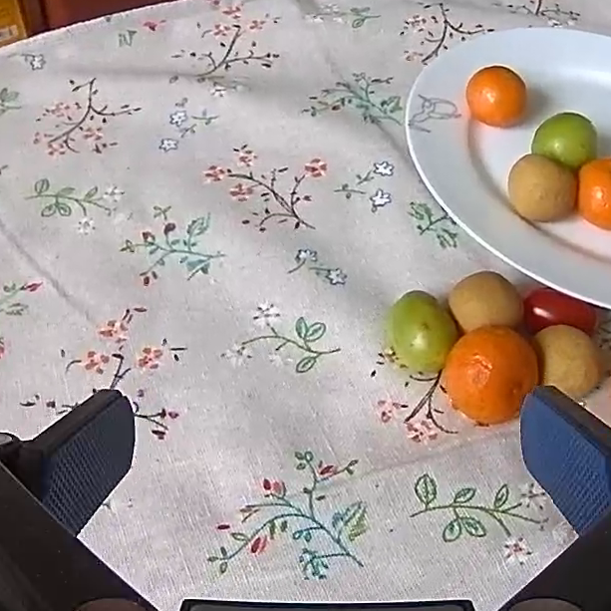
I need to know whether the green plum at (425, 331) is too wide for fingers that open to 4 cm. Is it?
no
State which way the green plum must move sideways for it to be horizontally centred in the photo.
left
